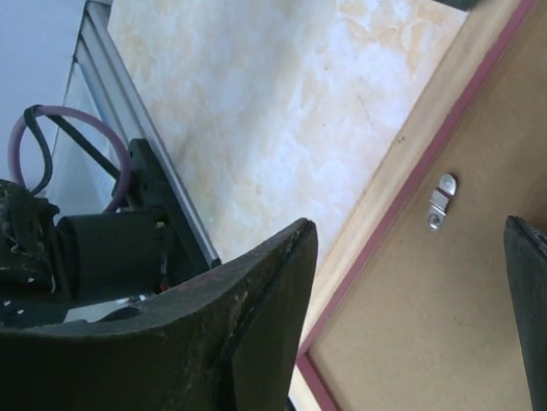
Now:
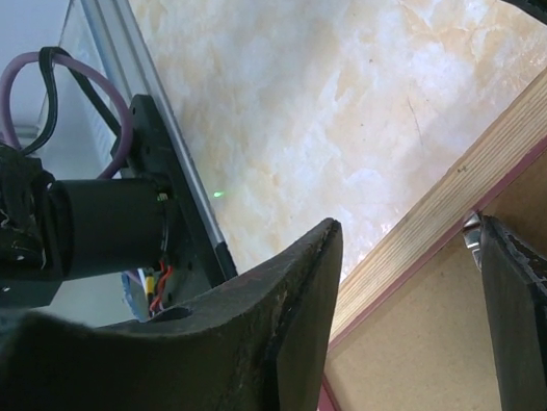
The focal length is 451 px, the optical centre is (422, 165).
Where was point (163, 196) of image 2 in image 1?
[161, 223]
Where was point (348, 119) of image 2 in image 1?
[313, 121]
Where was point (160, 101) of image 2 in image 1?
[154, 142]
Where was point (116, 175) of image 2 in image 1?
[117, 210]
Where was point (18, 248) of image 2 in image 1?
[27, 269]
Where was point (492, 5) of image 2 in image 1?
[413, 4]
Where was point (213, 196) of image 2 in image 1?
[206, 219]
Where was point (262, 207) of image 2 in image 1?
[248, 217]
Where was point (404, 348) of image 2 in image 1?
[374, 309]
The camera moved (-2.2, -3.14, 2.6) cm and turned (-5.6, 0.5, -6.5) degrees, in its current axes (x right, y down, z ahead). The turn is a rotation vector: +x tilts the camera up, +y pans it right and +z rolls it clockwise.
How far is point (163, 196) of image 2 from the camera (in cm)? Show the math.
Same point in image 1: (161, 223)
Lens distortion: small
Corrected for the turn = (161, 223) rotated by (5.6, -0.5, 6.5) degrees = (155, 149)
Parallax in y = 149 - 196 = -47 px
Pixels from centre = 149 - 165 = -16 px
Depth = (focal length · move down - pixels from centre · move ahead) / parallax = (451 · (-3.14) - (-16) · 2.6) / (-47) = (-1416.14 - (-41.6)) / (-47) = -1374.54 / (-47) = 29.2 cm
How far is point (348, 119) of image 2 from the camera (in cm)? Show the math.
Same point in image 1: (313, 121)
Lens distortion: small
Corrected for the turn = (313, 121) rotated by (5.6, -0.5, 6.5) degrees = (315, 63)
Parallax in y = 63 - 119 = -56 px
Pixels from centre = 63 - 165 = -102 px
Depth = (focal length · move down - pixels from centre · move ahead) / parallax = (451 · (-3.14) - (-102) · 2.6) / (-56) = (-1416.14 - (-265.2)) / (-56) = -1150.94 / (-56) = 20.6 cm
